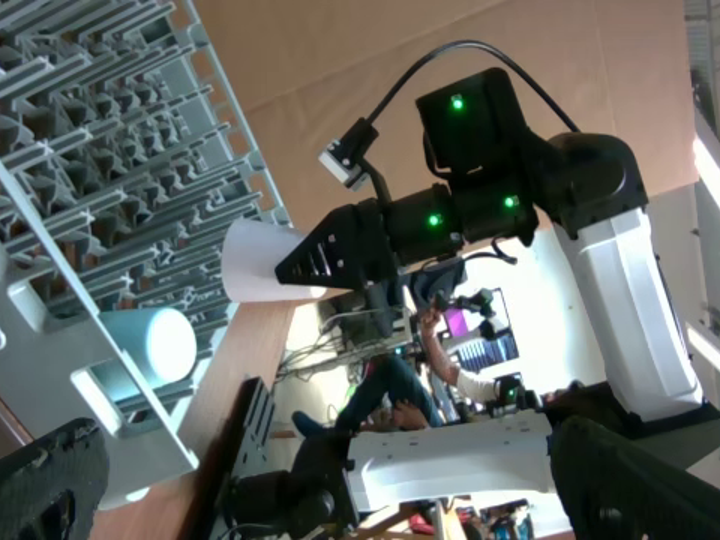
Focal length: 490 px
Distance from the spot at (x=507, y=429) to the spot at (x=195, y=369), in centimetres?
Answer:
Best guess: 32.4 cm.
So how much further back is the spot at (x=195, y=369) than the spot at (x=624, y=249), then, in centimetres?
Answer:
13.3 cm more distance.
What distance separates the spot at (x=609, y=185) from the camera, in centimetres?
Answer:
35.1 cm, roughly.
